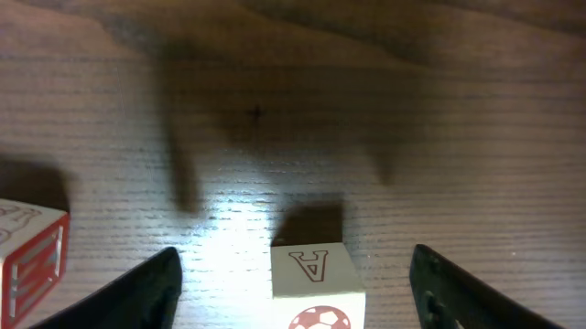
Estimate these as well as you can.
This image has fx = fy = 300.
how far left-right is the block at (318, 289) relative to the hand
Right 0.9 centimetres.
